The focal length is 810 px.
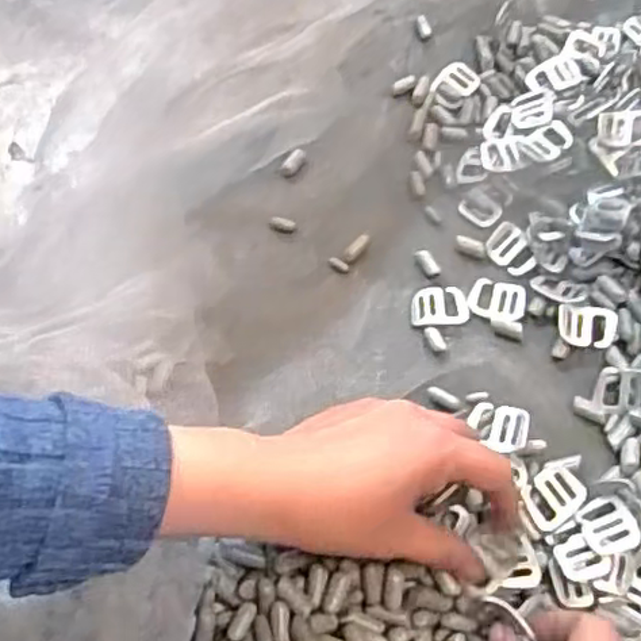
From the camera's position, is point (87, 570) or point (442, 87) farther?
point (442, 87)

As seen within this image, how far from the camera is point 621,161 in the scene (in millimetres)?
470

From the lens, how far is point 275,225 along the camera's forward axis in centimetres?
51.6

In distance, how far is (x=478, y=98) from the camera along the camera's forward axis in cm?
54.7

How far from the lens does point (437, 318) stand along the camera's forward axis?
475 millimetres

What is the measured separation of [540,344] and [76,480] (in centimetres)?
27.7

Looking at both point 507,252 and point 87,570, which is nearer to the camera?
point 87,570

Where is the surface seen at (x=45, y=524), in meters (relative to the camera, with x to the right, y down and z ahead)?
(-0.095, 0.070, 0.286)

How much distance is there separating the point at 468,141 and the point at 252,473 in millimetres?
302

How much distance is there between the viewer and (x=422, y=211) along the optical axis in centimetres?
51.5

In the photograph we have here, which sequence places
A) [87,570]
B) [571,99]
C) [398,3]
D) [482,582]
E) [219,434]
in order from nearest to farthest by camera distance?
[87,570] < [219,434] < [482,582] < [571,99] < [398,3]

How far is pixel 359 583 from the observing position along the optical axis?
378 mm

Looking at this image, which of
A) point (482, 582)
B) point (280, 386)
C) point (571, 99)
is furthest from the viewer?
point (571, 99)

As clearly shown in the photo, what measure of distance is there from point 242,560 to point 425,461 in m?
0.10

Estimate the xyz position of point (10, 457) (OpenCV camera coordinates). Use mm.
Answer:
(-105, 47, 282)

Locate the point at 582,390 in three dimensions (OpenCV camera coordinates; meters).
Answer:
(0.147, 0.039, 0.447)

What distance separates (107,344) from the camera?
398 mm

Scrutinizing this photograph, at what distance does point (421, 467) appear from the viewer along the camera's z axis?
34.2 cm

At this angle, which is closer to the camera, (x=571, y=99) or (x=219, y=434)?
(x=219, y=434)

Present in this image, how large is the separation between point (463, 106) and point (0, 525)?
0.40m

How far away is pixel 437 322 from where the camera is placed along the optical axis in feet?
1.55

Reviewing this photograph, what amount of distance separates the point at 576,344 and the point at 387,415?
0.497 feet

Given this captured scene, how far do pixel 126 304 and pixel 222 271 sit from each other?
0.11m
